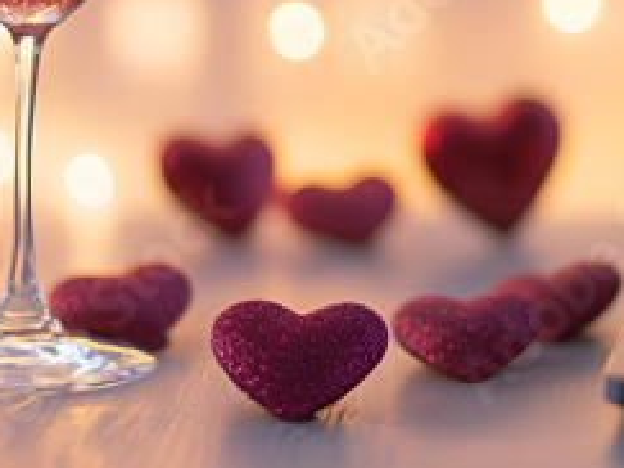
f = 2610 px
Q: Where along the depth axis is the wine glass stem, counting from the camera, in m? Just the number.
A: 0.769
Q: The surface at [520, 327] or the surface at [440, 86]: which one is nearer the camera?
A: surface at [520, 327]
Q: In this picture, how far from the camera is the burgundy glitter heart at pixel [299, 353], in m? Just the number.
A: 0.711
Q: Now determine: the surface at [150, 322] or the surface at [561, 88], which is farther from the camera?
A: surface at [561, 88]
